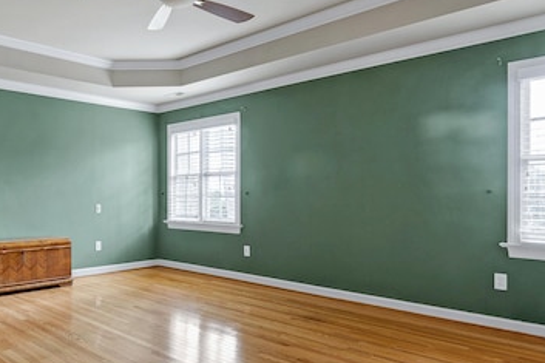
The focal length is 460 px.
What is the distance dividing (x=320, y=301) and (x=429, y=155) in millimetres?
1846

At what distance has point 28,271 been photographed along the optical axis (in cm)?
501

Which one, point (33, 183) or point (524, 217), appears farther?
point (33, 183)

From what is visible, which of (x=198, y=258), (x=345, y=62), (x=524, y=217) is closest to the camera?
(x=524, y=217)

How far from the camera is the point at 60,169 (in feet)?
19.2

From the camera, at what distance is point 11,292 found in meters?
4.82

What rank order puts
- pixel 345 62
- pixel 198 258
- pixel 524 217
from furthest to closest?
pixel 198 258 > pixel 345 62 > pixel 524 217

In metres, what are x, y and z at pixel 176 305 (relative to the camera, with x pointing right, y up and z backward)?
(-1.00, -1.29, -4.65)

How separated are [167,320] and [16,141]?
3.16 m

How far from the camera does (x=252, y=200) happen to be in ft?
20.0

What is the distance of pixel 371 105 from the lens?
5.11 metres

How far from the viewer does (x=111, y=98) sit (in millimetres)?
6387

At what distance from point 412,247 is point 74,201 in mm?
4246

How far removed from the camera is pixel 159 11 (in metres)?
3.44

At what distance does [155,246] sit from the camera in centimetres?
716

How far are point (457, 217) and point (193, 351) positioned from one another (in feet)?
8.95

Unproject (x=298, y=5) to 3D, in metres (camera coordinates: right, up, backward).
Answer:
(0.20, 1.61, -4.40)

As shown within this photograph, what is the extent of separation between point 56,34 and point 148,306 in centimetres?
303

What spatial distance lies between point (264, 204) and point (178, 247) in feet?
5.87

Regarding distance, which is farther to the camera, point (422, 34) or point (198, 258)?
point (198, 258)

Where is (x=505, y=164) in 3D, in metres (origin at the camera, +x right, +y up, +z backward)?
(1.92, 0.13, -4.35)

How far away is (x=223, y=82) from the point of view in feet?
19.3

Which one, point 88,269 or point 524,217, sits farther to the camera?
point 88,269
